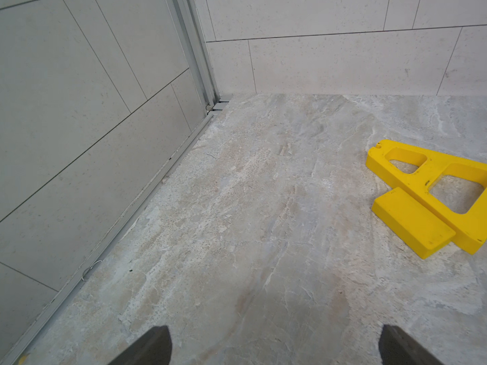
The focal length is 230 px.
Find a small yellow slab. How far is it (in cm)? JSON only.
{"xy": [408, 217], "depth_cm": 19.0}
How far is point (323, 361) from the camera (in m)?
0.14
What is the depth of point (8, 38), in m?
0.20
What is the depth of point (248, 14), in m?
0.35
